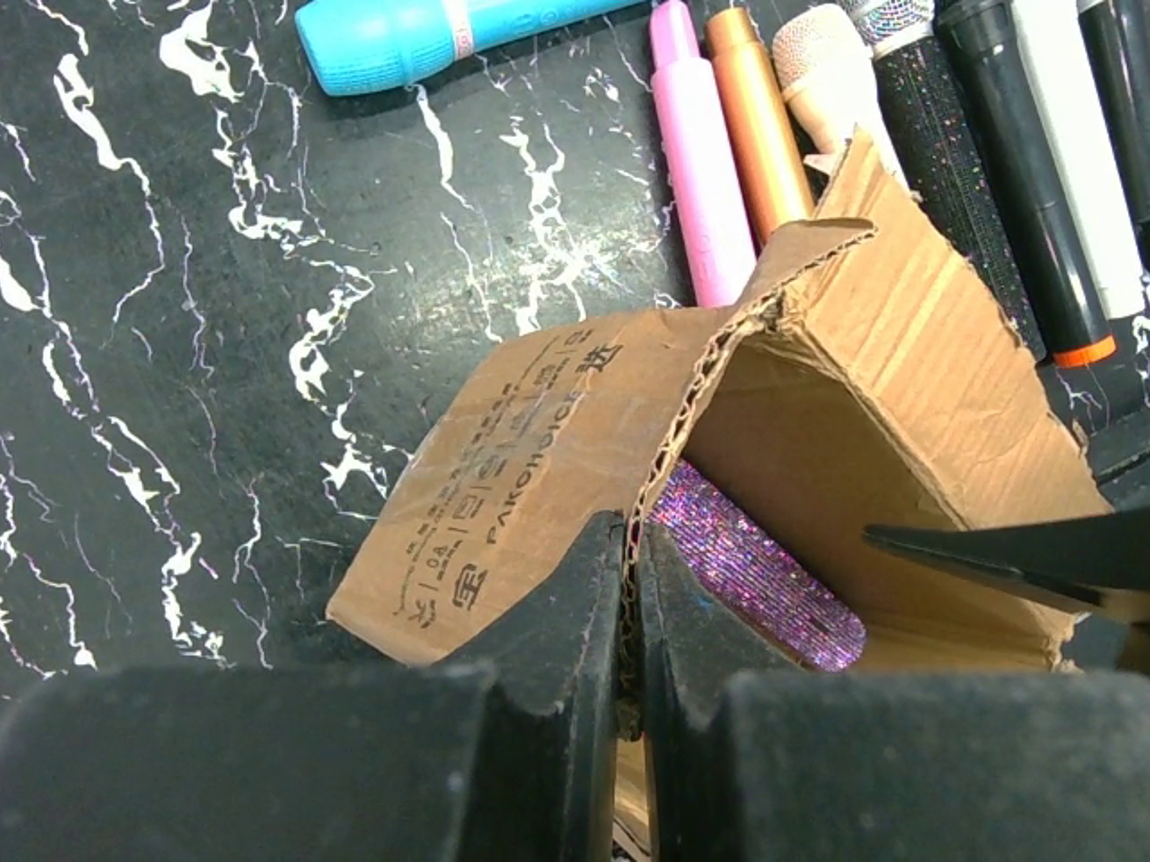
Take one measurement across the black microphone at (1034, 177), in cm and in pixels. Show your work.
True size ~ 3.6 cm
Edge pixels: (994, 190), (1057, 170)
Size in the image = sqrt((1057 - 994)**2 + (190 - 170)**2) = 66 px
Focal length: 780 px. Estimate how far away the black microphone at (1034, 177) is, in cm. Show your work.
Depth = focal length * true size / size in the image = 780 * 3.6 / 66 = 42.5 cm
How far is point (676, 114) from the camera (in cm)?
38.4
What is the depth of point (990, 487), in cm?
28.0
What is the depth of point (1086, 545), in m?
0.181
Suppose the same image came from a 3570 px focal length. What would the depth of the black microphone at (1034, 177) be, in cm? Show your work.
Depth = focal length * true size / size in the image = 3570 * 3.6 / 66 = 194.7 cm
